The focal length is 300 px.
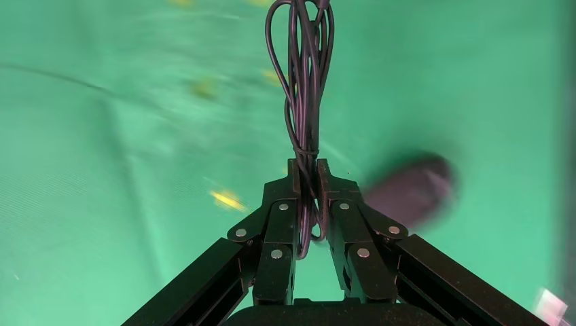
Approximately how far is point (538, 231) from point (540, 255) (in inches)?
1.39

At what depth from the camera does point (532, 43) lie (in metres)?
0.334

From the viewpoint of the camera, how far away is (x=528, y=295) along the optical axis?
1.323 ft

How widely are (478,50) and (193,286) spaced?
358 millimetres

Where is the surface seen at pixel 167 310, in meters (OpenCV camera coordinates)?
(-0.029, 0.035, 0.071)

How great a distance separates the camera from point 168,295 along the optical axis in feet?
0.247

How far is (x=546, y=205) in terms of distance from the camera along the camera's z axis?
387 mm

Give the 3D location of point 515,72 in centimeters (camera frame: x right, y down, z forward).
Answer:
(25.5, -10.7, 33.3)

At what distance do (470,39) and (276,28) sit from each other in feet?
0.678

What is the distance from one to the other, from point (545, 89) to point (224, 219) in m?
0.401

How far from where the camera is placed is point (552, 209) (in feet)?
1.287

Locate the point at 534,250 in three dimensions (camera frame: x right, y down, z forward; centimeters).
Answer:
(32.7, 11.4, 39.3)

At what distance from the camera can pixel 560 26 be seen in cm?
34.5

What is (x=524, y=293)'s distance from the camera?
1.314 feet

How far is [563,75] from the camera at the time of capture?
0.359 meters

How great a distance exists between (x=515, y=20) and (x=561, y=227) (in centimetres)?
28.8

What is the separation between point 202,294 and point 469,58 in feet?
1.131

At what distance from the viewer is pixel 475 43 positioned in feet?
1.008
